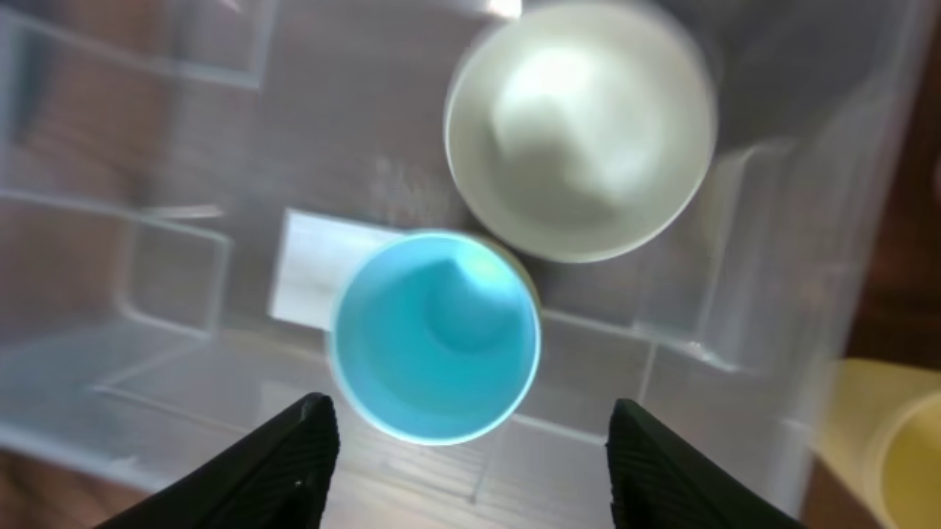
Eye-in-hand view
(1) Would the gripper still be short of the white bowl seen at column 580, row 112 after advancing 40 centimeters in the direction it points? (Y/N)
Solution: N.
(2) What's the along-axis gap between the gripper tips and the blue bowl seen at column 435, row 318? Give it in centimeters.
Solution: 17.1
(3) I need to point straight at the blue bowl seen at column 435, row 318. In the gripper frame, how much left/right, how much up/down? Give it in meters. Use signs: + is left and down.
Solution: [0.019, 0.076]
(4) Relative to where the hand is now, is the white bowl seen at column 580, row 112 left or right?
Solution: right
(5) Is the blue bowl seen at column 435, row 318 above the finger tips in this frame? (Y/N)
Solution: Y.
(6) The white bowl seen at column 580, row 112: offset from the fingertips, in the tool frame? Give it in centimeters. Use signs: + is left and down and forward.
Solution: [-5.8, -3.9, 18.8]
